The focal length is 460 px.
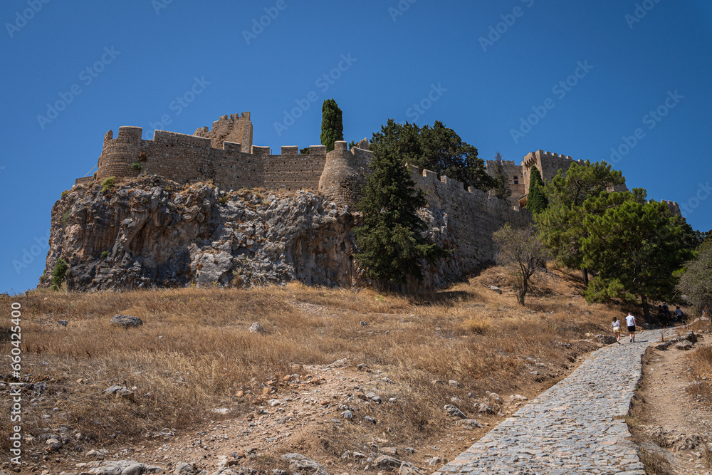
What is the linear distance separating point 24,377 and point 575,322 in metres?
19.4

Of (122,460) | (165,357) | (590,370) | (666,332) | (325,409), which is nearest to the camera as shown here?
(122,460)

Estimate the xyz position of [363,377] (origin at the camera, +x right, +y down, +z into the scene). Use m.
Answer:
(0.16, 3.05, 10.16)

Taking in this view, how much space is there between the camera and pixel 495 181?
4022cm

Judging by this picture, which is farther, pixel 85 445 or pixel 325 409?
pixel 325 409

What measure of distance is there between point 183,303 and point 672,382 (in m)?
15.9

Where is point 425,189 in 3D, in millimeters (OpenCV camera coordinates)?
(4538, -3119, 30344)

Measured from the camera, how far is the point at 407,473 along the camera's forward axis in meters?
6.25

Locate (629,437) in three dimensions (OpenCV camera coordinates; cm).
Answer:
(410, 300, 695)

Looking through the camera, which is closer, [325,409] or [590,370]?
[325,409]

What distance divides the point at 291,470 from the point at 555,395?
674 centimetres

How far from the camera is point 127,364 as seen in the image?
9117 mm

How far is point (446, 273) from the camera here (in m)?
28.8

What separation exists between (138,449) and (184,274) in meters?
17.5

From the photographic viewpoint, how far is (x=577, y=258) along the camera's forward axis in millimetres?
26859

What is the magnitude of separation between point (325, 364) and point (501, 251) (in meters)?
23.7

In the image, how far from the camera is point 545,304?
25.7 metres

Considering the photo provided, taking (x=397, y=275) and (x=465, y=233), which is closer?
(x=397, y=275)

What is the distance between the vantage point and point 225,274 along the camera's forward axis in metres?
23.0

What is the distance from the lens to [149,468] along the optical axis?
5.86 m

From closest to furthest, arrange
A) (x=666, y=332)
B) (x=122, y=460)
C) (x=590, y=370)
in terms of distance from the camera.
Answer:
(x=122, y=460) < (x=590, y=370) < (x=666, y=332)

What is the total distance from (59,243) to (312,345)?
19.5 m

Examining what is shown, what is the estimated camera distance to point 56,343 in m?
10.6
